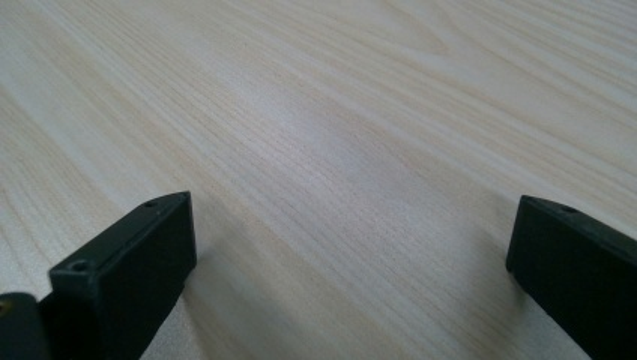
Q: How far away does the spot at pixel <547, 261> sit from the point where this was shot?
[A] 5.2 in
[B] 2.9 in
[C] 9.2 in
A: B
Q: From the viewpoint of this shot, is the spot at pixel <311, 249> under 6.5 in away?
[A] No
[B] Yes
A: B
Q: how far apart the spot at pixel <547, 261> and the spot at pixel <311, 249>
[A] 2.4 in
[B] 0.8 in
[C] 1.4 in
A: A
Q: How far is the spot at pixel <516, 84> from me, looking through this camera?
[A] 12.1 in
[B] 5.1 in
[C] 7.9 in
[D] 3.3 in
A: B
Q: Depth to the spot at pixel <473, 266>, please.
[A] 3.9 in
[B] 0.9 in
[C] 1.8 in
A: A
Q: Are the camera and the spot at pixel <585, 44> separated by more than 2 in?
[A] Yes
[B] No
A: A
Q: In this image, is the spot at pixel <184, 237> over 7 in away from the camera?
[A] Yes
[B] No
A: B
